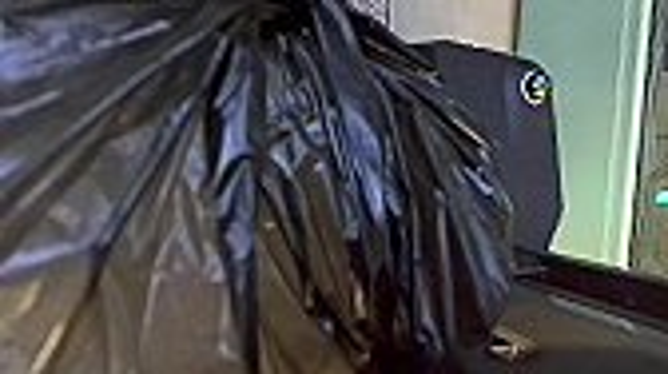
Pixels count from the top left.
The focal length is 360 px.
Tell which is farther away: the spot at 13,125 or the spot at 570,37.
the spot at 570,37
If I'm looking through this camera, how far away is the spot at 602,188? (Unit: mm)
around 676 mm
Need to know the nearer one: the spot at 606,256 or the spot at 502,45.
the spot at 606,256
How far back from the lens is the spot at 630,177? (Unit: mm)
around 651 mm
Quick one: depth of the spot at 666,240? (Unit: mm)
around 679 mm
